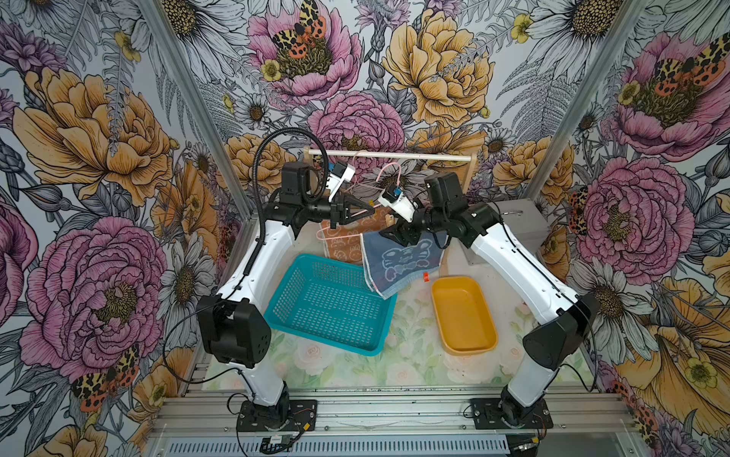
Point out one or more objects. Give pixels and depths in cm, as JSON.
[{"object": "yellow plastic tray", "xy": [465, 318], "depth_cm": 92.3}]
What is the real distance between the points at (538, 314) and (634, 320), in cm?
48.5
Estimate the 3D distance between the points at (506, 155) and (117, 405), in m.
1.33
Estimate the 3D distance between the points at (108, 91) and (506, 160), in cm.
117.2
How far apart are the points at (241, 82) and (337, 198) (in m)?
0.54
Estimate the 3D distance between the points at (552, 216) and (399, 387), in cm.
82.1
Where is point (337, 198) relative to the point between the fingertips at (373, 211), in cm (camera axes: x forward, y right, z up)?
-3.5, -8.1, 2.6
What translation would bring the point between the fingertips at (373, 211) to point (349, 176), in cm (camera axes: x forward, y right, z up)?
-4.9, -5.3, 7.2
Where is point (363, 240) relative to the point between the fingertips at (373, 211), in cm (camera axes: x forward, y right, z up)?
7.6, -2.7, -7.2
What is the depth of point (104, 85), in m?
0.61
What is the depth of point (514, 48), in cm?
81.0
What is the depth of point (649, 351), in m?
0.71
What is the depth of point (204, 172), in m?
0.97
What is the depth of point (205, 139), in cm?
97.2
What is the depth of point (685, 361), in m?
0.63
